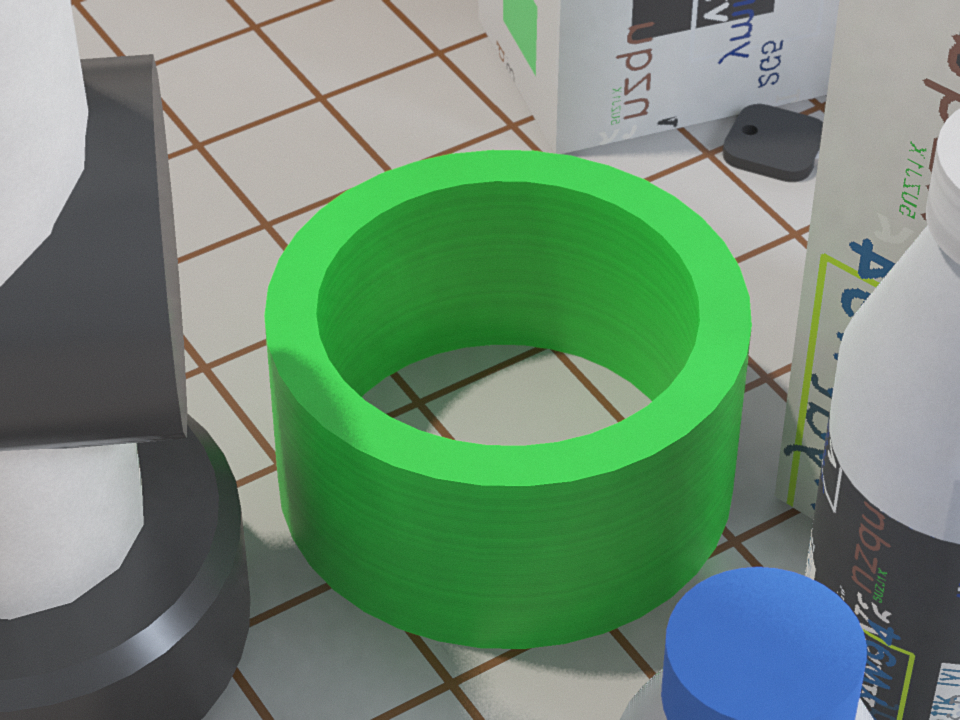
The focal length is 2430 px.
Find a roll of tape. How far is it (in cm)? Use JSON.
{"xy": [507, 507], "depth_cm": 45.1}
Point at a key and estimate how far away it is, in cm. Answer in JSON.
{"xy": [774, 143], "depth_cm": 58.6}
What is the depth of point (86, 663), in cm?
43.4
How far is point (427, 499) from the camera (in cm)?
45.3
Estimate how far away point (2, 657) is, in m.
0.435
